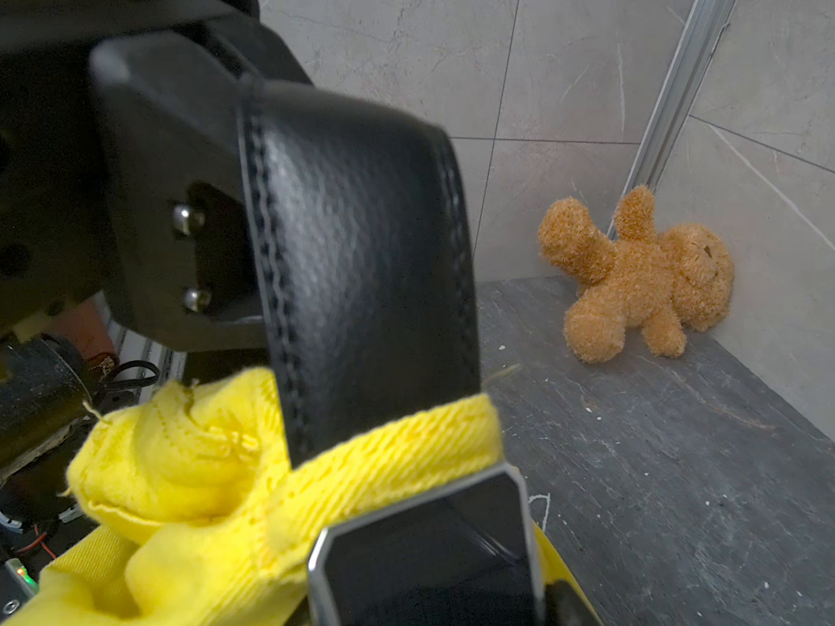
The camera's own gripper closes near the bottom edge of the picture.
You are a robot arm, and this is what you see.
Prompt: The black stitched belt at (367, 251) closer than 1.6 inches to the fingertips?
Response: no

